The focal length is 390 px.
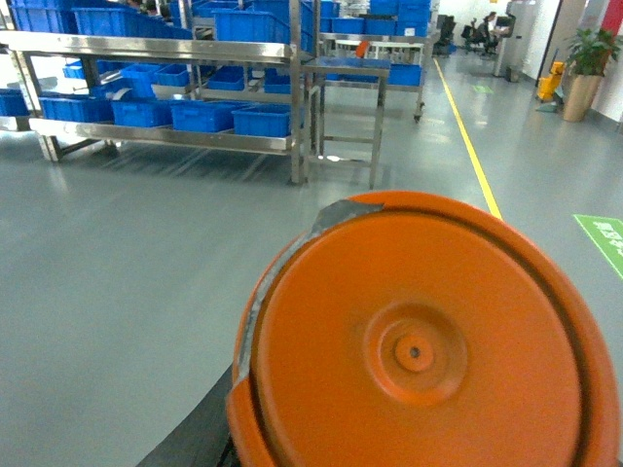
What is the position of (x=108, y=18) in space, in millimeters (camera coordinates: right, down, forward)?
(-1215, -1288, 2237)

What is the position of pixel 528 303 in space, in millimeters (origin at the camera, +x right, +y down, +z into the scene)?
(40, 12, 74)

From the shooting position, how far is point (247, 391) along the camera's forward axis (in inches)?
2.95

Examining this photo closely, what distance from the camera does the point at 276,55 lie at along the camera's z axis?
2.148m

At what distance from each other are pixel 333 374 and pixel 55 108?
3.199 m

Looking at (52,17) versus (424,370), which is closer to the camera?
(424,370)

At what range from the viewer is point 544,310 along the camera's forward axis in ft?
0.239

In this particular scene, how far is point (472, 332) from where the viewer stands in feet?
0.255

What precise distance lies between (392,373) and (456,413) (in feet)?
0.044

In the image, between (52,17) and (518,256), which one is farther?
(52,17)

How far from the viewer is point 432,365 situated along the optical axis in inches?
3.03

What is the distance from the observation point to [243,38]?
215.0 cm

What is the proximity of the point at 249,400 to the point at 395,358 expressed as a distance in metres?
0.030

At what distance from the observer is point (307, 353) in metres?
0.079

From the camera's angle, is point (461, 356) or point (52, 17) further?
point (52, 17)

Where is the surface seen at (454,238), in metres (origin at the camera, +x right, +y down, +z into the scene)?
(0.027, -0.001, 0.078)

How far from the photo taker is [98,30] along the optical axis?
2.273 m

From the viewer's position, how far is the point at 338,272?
84mm

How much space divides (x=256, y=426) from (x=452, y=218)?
0.179 ft

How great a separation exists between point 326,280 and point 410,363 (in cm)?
2.4
